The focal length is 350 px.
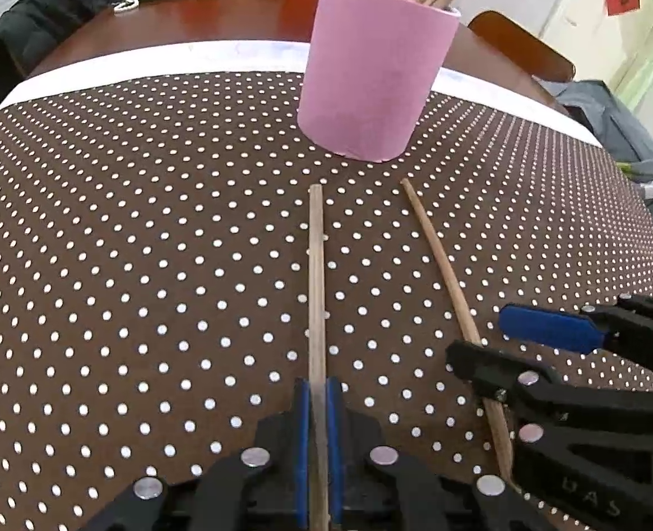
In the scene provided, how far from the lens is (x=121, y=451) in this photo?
0.101 metres

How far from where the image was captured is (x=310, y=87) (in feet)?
0.676

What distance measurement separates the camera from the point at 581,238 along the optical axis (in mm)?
247

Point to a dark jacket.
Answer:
[47, 21]

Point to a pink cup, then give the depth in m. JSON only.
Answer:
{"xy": [375, 77], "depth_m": 0.178}

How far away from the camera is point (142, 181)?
6.95 inches

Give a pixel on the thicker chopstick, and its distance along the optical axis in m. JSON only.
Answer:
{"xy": [316, 275], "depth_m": 0.158}

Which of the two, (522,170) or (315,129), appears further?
(522,170)

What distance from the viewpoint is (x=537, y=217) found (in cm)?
24.3

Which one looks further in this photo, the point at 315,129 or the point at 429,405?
the point at 315,129

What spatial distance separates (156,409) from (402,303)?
4.81 inches

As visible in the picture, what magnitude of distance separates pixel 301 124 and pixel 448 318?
6.39 inches

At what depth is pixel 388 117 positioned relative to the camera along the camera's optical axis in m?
0.201

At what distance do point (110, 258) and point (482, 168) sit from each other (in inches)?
10.73

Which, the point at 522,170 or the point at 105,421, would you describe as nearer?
the point at 105,421

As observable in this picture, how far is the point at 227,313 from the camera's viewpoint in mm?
144

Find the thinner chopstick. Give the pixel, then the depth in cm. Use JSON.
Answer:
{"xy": [439, 258], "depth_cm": 18.6}

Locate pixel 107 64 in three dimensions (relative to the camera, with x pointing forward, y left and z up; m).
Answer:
(0.261, 0.223, 0.220)

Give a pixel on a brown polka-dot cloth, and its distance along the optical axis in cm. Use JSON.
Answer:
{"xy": [86, 262], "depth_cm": 14.1}

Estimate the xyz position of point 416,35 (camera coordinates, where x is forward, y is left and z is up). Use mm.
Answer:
(154, -50, 128)

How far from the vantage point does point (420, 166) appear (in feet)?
0.772

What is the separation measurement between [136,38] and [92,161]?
0.871 feet
